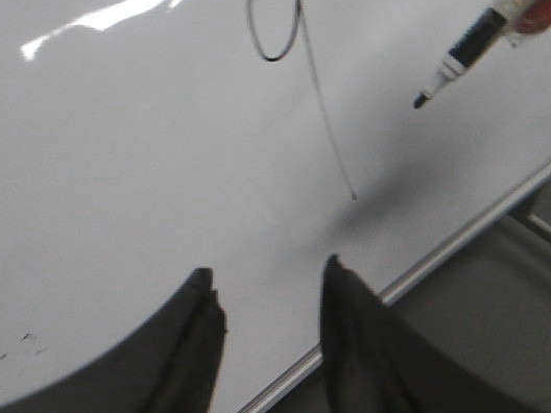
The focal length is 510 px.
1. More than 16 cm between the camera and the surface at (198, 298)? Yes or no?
no
